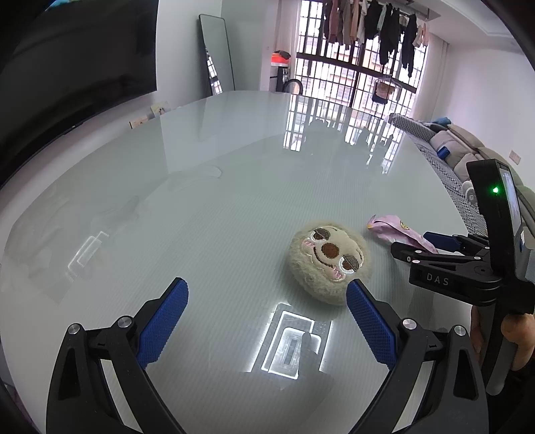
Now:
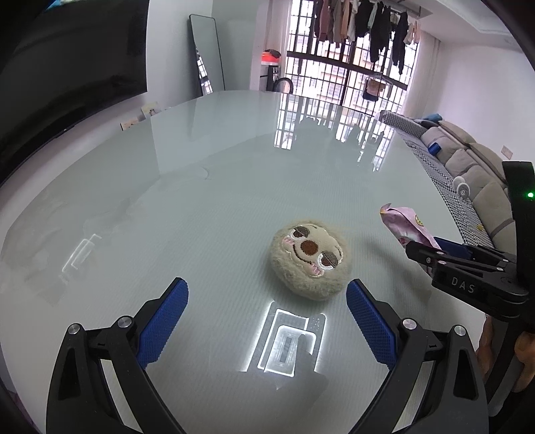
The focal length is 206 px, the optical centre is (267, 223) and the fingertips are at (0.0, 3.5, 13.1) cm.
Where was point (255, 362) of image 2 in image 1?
[259, 363]
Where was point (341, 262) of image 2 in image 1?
[362, 265]
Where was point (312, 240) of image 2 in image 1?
[333, 243]
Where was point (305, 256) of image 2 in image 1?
[326, 259]
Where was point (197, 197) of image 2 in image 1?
[207, 197]
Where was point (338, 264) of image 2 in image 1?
[359, 268]
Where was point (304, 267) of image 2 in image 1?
[325, 270]
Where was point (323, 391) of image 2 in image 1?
[329, 391]
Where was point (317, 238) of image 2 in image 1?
[337, 241]
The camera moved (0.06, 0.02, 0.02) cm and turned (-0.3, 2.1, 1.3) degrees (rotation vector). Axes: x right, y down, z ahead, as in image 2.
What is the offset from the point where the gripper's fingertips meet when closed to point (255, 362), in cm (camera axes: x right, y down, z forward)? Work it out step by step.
Same point in image 1: (259, 363)
Lens distortion: too large to triangulate
Estimated depth ~ 12.7 cm
Right of the camera ~ -0.9 cm
Down from the camera ~ 10.3 cm
From the fingertips = (right, down, depth) - fingertips = (-0.9, 10.3, 12.7) - (0.0, 3.5, 13.1) = (-0.9, 6.8, -0.4) cm
Between the fingers? no
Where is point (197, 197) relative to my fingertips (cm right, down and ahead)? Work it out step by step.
Same point in image 1: (207, 197)
Lens distortion: small
With the camera's turn undone = (207, 197) rotated by (0.3, -2.1, -1.3) degrees = (198, 197)
Parallax in x = 198 - 197 = 1 px, too small to triangulate
Estimated depth ~ 25.1 cm
Right of the camera ~ -9.0 cm
Down from the camera ~ -3.3 cm
From the fingertips = (right, down, depth) - fingertips = (-9.0, -3.3, 25.1) - (0.0, 3.5, 13.1) = (-9.0, -6.8, 12.0) cm
Between the fingers? no
